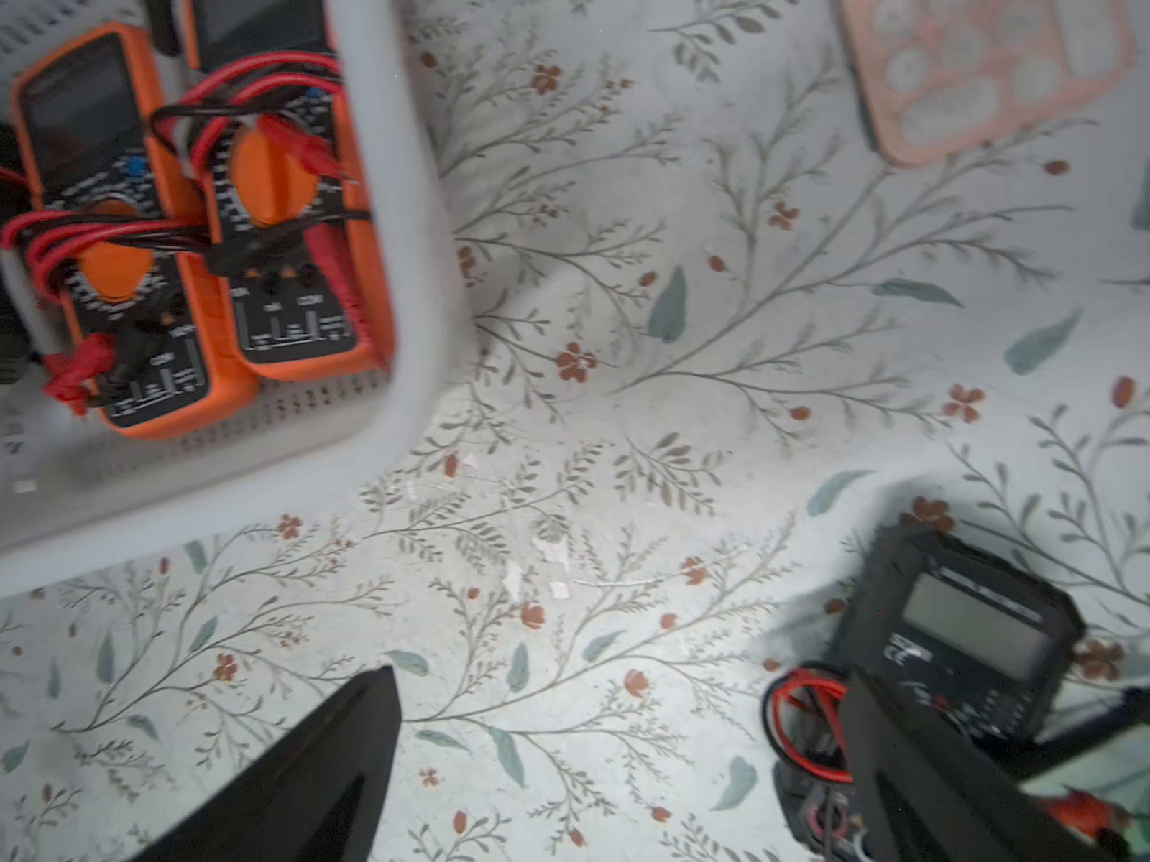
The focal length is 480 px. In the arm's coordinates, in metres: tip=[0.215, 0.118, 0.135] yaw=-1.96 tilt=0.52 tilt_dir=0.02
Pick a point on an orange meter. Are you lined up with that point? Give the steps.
Orange meter: at (140, 297)
Where the gripper would land: (692, 543)
Error right in the image ≈ -0.262 m
Error up in the image ≈ 0.107 m
Image right, in the arm's axes = (cos(yaw), sin(yaw)) = (cos(-1.96), sin(-1.96)) = (-0.379, -0.925)
Image up, in the arm's axes = (-sin(yaw), cos(yaw)) = (0.925, -0.379)
Move = error right × image right + error up × image up = -0.262 × (-0.379, -0.925) + 0.107 × (0.925, -0.379) = (0.198, 0.202) m
Target = tip + move = (0.215, 0.118) + (0.198, 0.202) = (0.413, 0.320) m
Distance to move = √(0.198² + 0.202²) = 0.283 m
Lined up (within 0.02 m)? 0.283 ≥ 0.02, so no
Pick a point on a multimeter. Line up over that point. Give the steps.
Multimeter: at (955, 623)
Where the gripper would land: (692, 543)
Error right in the image ≈ 0.098 m
Error up in the image ≈ -0.016 m
Image right, in the arm's axes = (cos(yaw), sin(yaw)) = (cos(-1.96), sin(-1.96)) = (-0.379, -0.925)
Image up, in the arm's axes = (-sin(yaw), cos(yaw)) = (0.925, -0.379)
Move = error right × image right + error up × image up = 0.098 × (-0.379, -0.925) + (-0.016) × (0.925, -0.379) = (-0.052, -0.085) m
Target = tip + move = (0.215, 0.118) + (-0.052, -0.085) = (0.163, 0.033) m
Distance to move = √((-0.052)² + (-0.085)²) = 0.100 m
Lined up already (within 0.02 m)? 0.100 ≥ 0.02, so no
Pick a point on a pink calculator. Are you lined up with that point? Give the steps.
Pink calculator: at (964, 67)
Where the gripper would land: (692, 543)
Error right in the image ≈ 0.109 m
Error up in the image ≈ 0.186 m
Image right, in the arm's axes = (cos(yaw), sin(yaw)) = (cos(-1.96), sin(-1.96)) = (-0.379, -0.925)
Image up, in the arm's axes = (-sin(yaw), cos(yaw)) = (0.925, -0.379)
Move = error right × image right + error up × image up = 0.109 × (-0.379, -0.925) + 0.186 × (0.925, -0.379) = (0.131, -0.171) m
Target = tip + move = (0.215, 0.118) + (0.131, -0.171) = (0.346, -0.053) m
Distance to move = √(0.131² + (-0.171)²) = 0.215 m
Lined up (within 0.02 m)? 0.215 ≥ 0.02, so no
